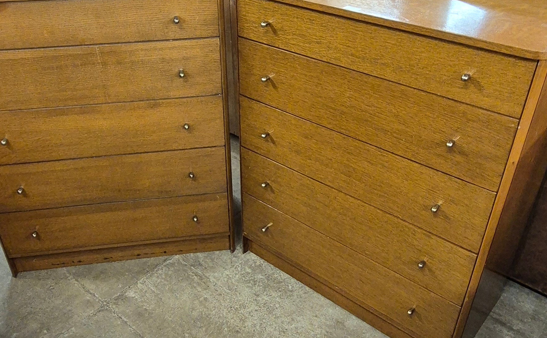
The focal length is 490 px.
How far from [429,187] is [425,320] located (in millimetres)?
460

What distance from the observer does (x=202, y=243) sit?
1976 mm

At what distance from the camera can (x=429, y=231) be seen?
136 cm

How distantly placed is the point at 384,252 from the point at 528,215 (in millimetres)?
534

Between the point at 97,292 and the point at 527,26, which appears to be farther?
the point at 97,292

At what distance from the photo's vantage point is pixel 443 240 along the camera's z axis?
1.35 m

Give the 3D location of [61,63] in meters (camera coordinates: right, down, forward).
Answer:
(-0.65, -0.33, 1.48)

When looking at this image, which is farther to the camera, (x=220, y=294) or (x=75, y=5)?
(x=220, y=294)

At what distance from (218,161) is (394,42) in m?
0.79

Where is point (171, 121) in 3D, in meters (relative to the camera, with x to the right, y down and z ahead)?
(-0.34, -0.16, 1.64)

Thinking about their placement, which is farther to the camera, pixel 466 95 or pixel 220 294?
pixel 220 294

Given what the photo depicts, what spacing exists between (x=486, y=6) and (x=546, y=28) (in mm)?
184

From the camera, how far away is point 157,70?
154 cm

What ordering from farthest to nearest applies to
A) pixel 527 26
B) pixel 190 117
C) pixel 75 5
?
pixel 190 117
pixel 75 5
pixel 527 26

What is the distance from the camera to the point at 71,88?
5.02ft

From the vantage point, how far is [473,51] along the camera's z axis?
1.09 meters

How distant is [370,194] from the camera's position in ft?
4.73

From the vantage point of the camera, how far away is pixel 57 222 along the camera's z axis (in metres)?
1.78

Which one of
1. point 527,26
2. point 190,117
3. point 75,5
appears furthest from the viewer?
point 190,117

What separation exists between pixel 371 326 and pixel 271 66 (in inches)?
37.1

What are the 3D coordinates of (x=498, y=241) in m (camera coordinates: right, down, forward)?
(0.62, 0.20, 1.39)

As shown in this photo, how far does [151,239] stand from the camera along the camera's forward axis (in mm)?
1898

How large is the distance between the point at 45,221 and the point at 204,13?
96 centimetres
